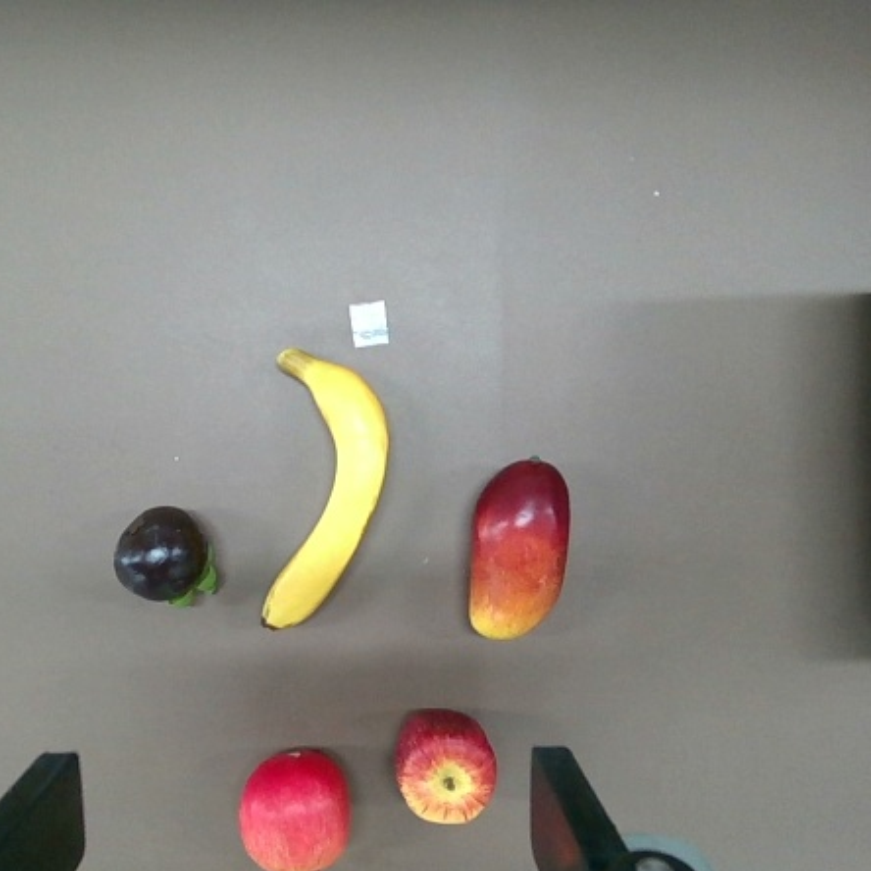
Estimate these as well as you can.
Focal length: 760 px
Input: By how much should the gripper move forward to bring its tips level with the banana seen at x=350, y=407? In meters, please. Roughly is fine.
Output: Roughly 0.34m
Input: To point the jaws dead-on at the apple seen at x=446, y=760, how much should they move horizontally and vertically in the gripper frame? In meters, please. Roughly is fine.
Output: 0.07m right, 0.14m down
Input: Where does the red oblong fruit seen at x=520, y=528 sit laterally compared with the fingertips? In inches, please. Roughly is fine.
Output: 4in right
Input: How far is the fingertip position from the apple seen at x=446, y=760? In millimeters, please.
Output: Roughly 346mm
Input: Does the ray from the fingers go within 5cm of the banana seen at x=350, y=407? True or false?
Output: False
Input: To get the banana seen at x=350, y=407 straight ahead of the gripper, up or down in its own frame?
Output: Up
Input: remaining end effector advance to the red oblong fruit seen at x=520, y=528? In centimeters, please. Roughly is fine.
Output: Roughly 32cm
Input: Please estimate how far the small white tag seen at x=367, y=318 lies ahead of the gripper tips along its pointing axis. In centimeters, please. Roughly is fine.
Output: Roughly 37cm
